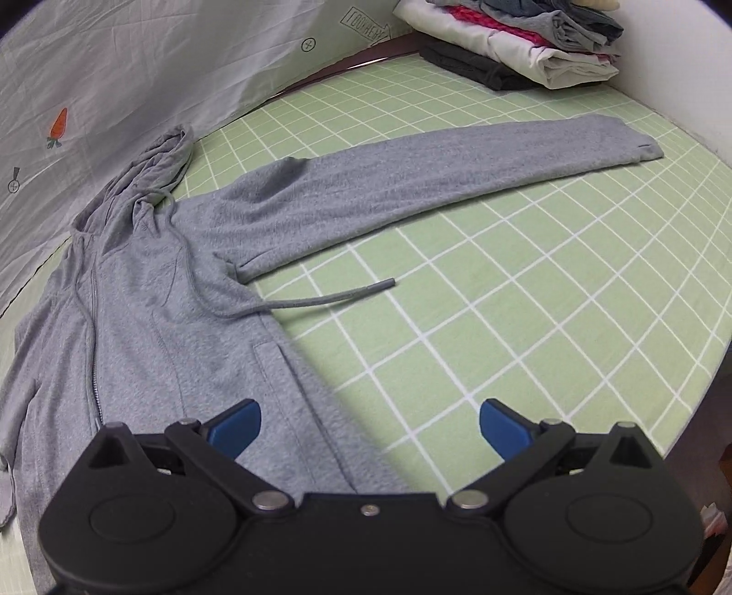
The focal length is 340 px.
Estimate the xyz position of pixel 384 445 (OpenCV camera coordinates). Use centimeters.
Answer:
(0.6, 6.9, 17.6)

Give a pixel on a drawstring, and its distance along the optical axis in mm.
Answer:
(320,300), 222 mm

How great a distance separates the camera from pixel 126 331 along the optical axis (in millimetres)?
239

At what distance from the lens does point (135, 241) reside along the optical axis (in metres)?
0.300

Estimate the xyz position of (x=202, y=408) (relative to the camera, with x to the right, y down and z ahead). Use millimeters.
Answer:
(-110, 58, 194)

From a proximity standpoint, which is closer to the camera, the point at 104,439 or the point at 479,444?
the point at 104,439

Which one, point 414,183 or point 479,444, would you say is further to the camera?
point 414,183

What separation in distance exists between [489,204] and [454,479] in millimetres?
210

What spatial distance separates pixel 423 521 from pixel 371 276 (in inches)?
7.80

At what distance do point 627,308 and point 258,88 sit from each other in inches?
22.77

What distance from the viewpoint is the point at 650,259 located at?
0.208m

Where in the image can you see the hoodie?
(146, 284)

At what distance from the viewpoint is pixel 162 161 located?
1.181ft

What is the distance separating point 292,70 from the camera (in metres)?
0.444

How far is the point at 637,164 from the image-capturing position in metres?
0.271

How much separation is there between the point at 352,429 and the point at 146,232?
314 mm

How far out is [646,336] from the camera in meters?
0.178

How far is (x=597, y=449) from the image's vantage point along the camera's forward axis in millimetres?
70

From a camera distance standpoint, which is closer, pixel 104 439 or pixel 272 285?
pixel 104 439
